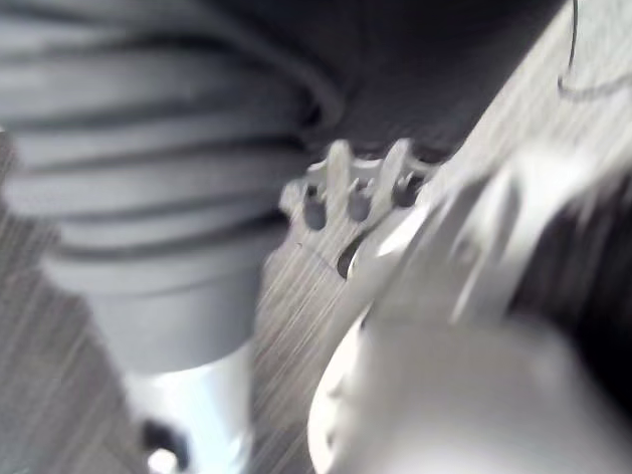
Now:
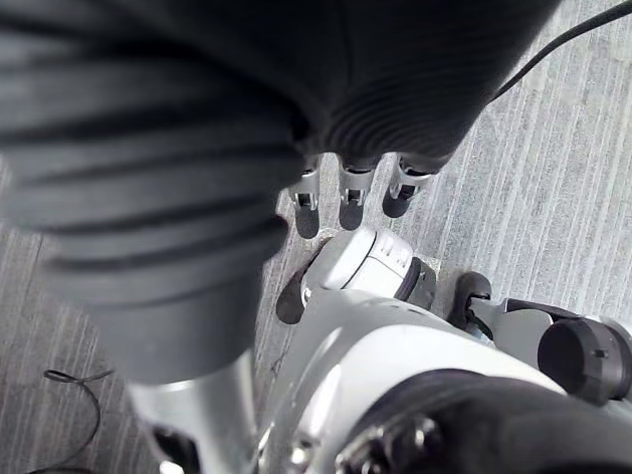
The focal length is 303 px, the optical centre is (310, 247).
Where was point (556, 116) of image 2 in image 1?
out of view
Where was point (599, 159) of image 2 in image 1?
out of view
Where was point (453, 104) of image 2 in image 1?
on the gripper
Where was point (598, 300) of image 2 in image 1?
hidden
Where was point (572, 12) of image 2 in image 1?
out of view
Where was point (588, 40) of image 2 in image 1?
out of view
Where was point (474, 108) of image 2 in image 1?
on the gripper
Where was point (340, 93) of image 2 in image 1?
on the gripper
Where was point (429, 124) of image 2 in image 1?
on the gripper
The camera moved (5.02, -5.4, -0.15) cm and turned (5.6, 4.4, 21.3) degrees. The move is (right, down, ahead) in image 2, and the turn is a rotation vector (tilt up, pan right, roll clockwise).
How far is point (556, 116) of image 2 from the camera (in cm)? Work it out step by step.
Match in image 1: out of view, so can't triangulate
Depth ≈ 60.6 cm
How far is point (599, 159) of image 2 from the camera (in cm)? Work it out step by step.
Match in image 1: out of view, so can't triangulate
Depth ≈ 62.0 cm
